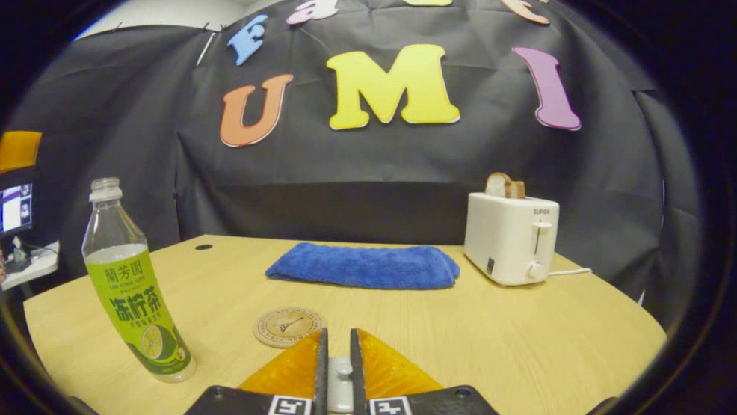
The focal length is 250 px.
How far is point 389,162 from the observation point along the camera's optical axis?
2.239 ft

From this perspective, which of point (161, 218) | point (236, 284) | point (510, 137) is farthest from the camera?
point (161, 218)

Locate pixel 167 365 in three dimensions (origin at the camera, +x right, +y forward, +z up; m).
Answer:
(-0.172, 0.113, -0.147)

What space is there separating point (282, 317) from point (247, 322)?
0.163 ft

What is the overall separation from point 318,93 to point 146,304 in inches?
31.11

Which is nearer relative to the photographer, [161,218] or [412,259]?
[412,259]

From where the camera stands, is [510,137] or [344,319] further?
[510,137]

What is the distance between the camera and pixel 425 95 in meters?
0.62

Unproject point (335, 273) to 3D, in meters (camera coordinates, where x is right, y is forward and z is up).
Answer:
(-0.057, 0.427, -0.133)

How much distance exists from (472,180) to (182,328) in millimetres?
709

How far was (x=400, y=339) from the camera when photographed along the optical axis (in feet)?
0.79

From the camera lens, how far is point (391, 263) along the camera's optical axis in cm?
46.3

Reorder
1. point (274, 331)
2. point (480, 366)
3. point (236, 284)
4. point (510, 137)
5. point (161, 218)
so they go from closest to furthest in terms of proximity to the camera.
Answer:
point (480, 366), point (274, 331), point (236, 284), point (510, 137), point (161, 218)

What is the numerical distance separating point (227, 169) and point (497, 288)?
3.150 ft

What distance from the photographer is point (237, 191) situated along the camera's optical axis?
840 mm

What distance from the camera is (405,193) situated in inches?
26.92

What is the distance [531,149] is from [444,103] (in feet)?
0.90

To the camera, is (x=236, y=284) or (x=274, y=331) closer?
(x=274, y=331)

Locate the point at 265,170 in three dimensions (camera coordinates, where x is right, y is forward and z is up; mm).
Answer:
(-348, 800, 156)

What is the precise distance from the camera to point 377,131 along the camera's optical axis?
68.3 cm

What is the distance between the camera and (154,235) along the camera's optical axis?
0.75m

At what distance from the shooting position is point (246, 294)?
0.34 m

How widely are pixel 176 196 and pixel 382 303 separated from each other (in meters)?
1.04
